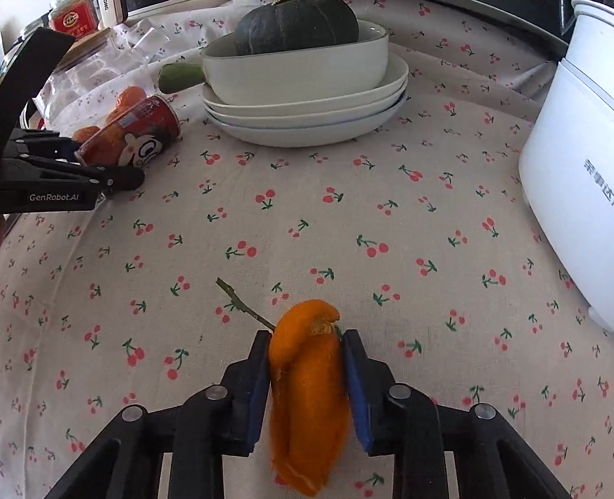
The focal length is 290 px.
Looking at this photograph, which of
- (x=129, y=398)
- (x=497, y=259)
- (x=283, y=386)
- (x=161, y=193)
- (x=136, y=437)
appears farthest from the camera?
(x=161, y=193)

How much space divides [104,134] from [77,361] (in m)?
0.173

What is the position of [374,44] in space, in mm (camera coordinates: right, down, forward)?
(44, -138, 152)

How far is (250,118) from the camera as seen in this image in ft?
0.566

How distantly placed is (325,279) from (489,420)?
10.3 centimetres

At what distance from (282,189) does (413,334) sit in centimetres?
11.9

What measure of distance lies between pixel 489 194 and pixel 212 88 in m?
0.235

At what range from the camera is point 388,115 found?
188 mm

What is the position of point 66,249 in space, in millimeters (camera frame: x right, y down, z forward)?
(-193, -4, 168)

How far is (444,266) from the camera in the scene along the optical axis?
148 millimetres

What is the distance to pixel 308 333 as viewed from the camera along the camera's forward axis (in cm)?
10.2

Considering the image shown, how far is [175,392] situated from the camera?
0.119 meters

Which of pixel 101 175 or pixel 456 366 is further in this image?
pixel 101 175

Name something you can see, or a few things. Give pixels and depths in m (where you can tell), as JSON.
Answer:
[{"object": "thin green stem", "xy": [241, 304], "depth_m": 0.143}, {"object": "white cooker", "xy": [608, 163]}, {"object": "orange peel", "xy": [308, 395], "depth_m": 0.089}, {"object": "can", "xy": [130, 137], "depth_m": 0.187}]

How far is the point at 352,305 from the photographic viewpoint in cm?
13.7

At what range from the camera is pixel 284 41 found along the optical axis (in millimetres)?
158

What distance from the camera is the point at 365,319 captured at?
5.23 inches

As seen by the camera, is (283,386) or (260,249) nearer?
(283,386)
